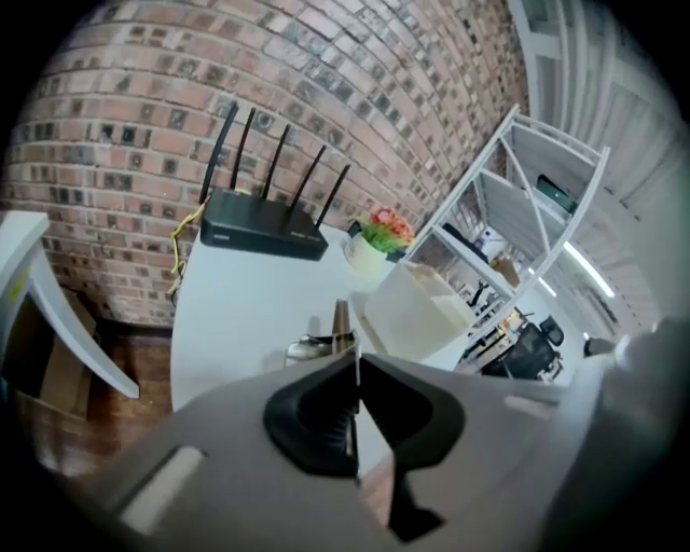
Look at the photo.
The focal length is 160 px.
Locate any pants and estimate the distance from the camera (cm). I don't see any pants in this image.
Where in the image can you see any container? (416, 312)
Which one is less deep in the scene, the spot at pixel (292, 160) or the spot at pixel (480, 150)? The spot at pixel (292, 160).
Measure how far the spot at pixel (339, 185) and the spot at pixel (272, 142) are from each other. Roughly 21.1 cm.
